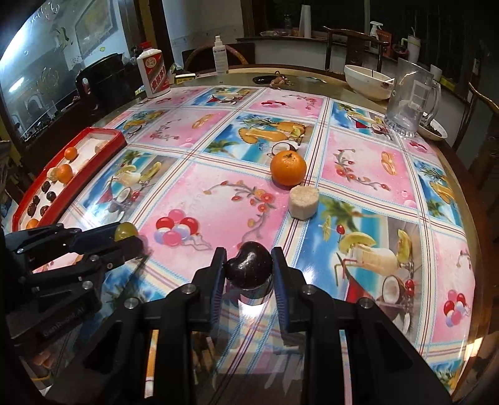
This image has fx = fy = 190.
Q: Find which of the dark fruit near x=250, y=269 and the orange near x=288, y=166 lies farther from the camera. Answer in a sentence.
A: The orange is deeper.
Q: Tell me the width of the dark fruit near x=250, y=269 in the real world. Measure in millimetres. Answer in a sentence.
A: It measures about 29 millimeters.
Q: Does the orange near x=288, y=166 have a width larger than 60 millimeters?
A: nope
